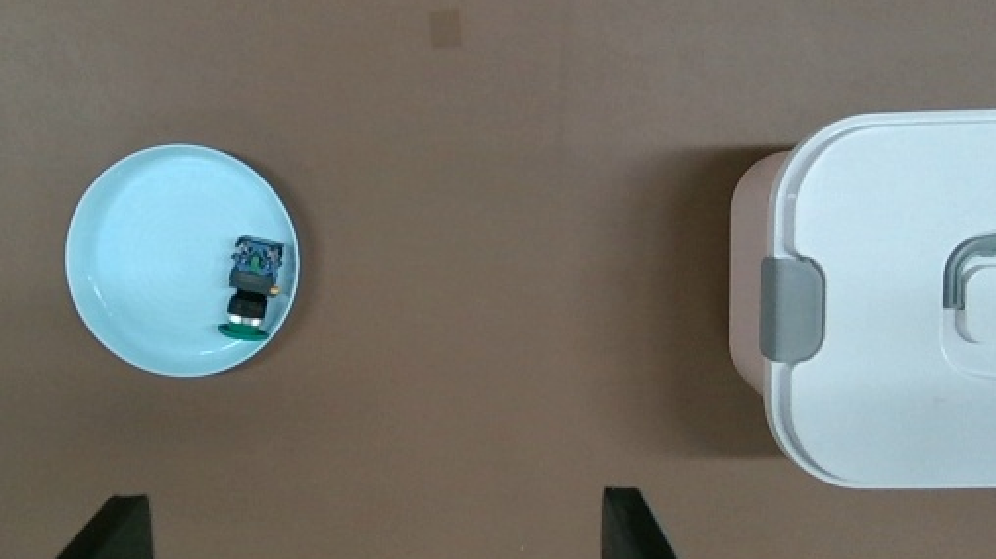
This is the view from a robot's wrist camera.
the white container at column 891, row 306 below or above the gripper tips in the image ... above
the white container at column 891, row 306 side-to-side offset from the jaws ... 292 mm right
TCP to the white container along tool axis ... 297 mm
